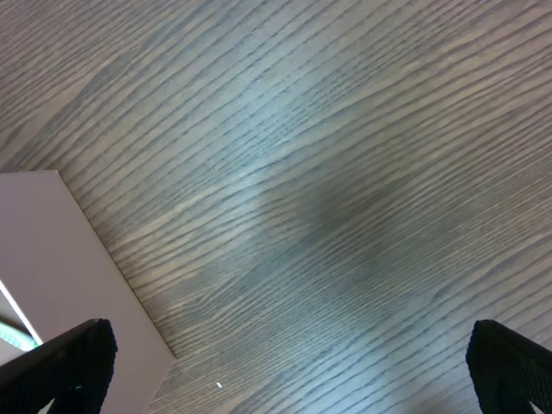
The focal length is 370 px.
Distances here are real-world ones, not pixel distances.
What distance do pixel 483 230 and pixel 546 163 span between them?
6.7 cm

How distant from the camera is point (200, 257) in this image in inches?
11.94

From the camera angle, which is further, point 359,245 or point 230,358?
point 230,358

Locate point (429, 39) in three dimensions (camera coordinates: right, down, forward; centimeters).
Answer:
(11.2, -12.2, 26.7)

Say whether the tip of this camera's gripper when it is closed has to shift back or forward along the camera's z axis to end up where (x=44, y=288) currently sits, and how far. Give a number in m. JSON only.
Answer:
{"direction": "forward", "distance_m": 0.134}

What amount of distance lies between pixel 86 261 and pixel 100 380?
21.1 cm

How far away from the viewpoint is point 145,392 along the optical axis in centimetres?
26.1

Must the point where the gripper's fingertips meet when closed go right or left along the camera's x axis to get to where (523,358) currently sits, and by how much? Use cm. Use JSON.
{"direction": "right", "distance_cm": 4.7}

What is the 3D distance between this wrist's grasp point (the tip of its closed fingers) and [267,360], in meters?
0.237

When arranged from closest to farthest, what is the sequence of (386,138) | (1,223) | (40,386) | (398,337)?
1. (40,386)
2. (1,223)
3. (386,138)
4. (398,337)

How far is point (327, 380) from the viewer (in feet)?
1.020

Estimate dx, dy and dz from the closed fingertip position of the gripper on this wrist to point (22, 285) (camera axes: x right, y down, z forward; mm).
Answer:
(-148, 11, 122)

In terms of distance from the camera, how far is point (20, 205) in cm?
24.6

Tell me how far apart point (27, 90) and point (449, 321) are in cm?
38.1

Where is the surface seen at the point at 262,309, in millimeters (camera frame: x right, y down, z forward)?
(-11, 84, 306)

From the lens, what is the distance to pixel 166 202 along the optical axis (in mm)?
299

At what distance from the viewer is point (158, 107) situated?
28.8 cm

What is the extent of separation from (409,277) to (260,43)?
214 mm

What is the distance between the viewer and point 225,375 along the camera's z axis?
0.317 meters

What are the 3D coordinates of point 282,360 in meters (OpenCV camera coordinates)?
(0.006, 0.128, 0.311)

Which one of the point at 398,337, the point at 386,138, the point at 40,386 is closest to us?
the point at 40,386

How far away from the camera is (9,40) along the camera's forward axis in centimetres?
28.9

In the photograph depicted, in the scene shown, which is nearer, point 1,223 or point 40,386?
point 40,386

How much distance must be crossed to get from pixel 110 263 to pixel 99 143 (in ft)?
0.317

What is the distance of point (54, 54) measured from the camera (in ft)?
0.946

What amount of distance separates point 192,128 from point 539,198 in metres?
0.271

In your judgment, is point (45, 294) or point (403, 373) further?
point (403, 373)
